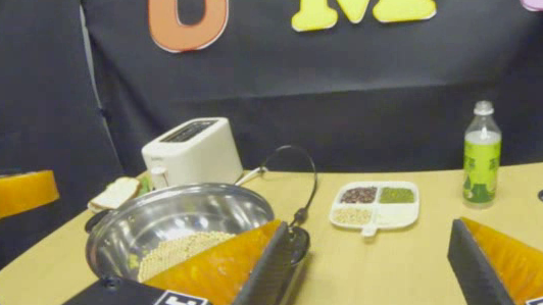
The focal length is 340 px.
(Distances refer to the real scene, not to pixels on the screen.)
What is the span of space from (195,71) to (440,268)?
2.757 ft

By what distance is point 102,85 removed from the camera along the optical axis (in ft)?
3.470

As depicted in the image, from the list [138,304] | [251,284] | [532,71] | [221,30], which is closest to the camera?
[138,304]

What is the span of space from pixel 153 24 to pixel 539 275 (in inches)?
42.20

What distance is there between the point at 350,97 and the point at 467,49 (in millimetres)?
332

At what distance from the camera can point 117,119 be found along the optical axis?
3.600 feet

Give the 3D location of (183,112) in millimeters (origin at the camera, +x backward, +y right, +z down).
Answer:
(-1009, -283, -129)

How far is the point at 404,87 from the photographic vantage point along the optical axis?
750mm

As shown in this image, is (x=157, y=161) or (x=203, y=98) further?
(x=203, y=98)

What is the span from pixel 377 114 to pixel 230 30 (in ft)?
1.577

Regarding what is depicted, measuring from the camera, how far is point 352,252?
499 millimetres

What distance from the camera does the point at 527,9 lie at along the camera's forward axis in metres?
0.537

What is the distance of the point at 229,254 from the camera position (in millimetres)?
130

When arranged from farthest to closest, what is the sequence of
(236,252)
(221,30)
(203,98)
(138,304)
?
1. (203,98)
2. (221,30)
3. (236,252)
4. (138,304)

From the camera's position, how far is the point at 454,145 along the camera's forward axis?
0.754 metres

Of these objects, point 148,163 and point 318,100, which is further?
point 318,100

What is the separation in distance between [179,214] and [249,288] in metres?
0.440

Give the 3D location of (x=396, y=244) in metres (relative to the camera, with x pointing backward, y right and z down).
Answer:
(-0.487, 0.189, 0.175)

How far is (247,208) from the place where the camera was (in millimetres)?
480

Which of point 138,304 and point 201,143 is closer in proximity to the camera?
point 138,304

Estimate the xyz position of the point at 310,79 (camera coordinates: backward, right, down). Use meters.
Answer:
(-0.837, 0.100, -0.217)

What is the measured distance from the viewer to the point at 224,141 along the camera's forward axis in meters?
0.779

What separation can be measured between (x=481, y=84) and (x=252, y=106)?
2.032 feet
